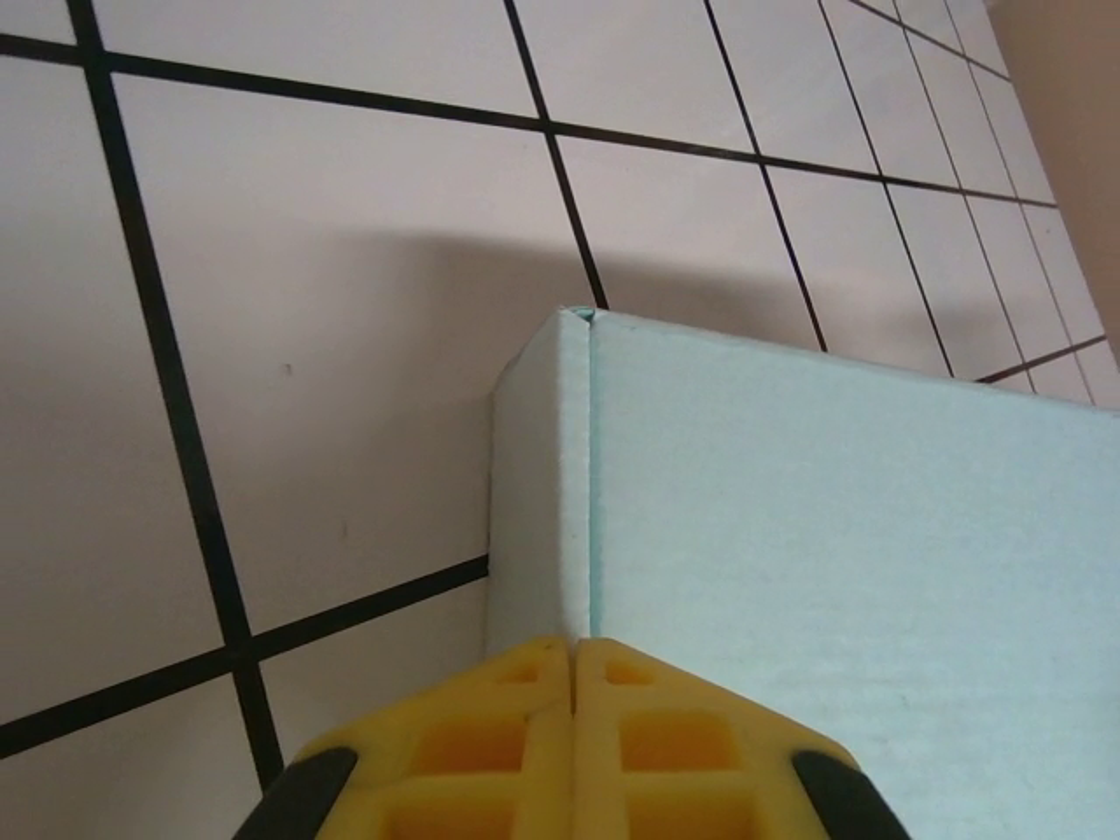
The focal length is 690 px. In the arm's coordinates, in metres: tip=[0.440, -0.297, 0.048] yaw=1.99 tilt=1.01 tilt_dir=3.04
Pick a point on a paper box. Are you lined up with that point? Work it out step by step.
Paper box: at (872, 550)
Spot straight below the gripper: (429, 676)
Offset right in the picture ≈ 0.069 m
Offset up in the picture ≈ 0.024 m
Picture right, in the arm's axes = (cos(yaw), sin(yaw)) = (cos(1.99), sin(1.99)) = (-0.407, 0.913)
Picture up, in the arm's axes = (-sin(yaw), cos(yaw)) = (-0.913, -0.407)
Move = offset right × picture right + offset up × picture up = 0.069 × (-0.407, 0.913) + 0.024 × (-0.913, -0.407) = (-0.050, 0.053) m
New position = tip + move = (0.440, -0.297) + (-0.050, 0.053) = (0.390, -0.244) m
Distance to move = √((-0.050)² + 0.053²) = 0.073 m
Lined up (within 0.02 m)? 0.073 ≥ 0.02, so no
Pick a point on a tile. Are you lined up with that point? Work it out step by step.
Tile: at (95, 515)
Spot straight below the gripper: (429, 676)
Offset right in the picture ≈ -0.055 m
Offset up in the picture ≈ 0.021 m
Picture right, in the arm's axes = (cos(yaw), sin(yaw)) = (cos(1.99), sin(1.99)) = (-0.407, 0.913)
Picture up, in the arm's axes = (-sin(yaw), cos(yaw)) = (-0.913, -0.407)
Move = offset right × picture right + offset up × picture up = -0.055 × (-0.407, 0.913) + 0.021 × (-0.913, -0.407) = (0.003, -0.059) m
New position = tip + move = (0.440, -0.297) + (0.003, -0.059) = (0.443, -0.356) m
Distance to move = √(0.003² + (-0.059)²) = 0.059 m
Lined up (within 0.02 m)? 0.059 ≥ 0.02, so no
